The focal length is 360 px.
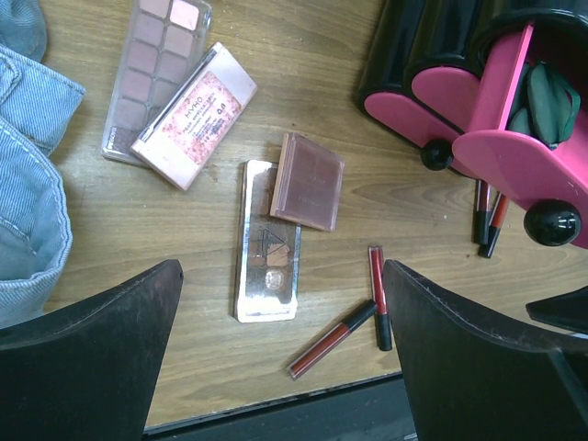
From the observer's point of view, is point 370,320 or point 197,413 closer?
point 197,413

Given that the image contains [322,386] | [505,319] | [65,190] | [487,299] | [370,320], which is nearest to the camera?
[505,319]

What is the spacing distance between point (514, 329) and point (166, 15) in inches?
11.37

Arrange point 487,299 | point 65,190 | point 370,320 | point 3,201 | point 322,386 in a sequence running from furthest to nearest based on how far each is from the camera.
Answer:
point 487,299 → point 370,320 → point 322,386 → point 65,190 → point 3,201

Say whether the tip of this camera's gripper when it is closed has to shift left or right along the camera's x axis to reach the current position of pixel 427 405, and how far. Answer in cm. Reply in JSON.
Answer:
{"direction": "right", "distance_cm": 4.4}

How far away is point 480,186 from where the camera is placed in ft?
1.389

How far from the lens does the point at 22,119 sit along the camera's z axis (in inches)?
7.42

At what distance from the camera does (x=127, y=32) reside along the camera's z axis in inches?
9.75

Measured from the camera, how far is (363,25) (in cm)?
34.5

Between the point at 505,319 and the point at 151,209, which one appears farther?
the point at 151,209

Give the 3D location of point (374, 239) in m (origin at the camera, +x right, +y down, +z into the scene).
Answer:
(0.077, 0.014, 0.355)

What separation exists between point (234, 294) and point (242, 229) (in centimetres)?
5.3

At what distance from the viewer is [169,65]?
260mm

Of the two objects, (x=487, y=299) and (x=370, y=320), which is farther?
(x=487, y=299)

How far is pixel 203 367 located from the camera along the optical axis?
28.1cm

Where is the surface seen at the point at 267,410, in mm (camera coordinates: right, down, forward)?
(-25, 160, 308)

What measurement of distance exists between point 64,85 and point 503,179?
0.264m

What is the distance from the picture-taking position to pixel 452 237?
1.332 ft

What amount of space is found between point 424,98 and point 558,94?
0.091 metres

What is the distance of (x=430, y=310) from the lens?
9.9cm

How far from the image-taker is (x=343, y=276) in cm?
33.9

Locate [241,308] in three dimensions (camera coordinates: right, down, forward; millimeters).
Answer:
(-44, 66, 284)

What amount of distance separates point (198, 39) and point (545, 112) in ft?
0.794

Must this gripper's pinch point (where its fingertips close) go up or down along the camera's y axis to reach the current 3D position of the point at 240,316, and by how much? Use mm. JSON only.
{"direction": "down", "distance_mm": 53}

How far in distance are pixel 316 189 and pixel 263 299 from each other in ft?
0.330

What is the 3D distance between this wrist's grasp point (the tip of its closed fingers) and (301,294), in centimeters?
17.6

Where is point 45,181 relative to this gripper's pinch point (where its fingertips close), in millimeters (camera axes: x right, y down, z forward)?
(-123, -41, 34)
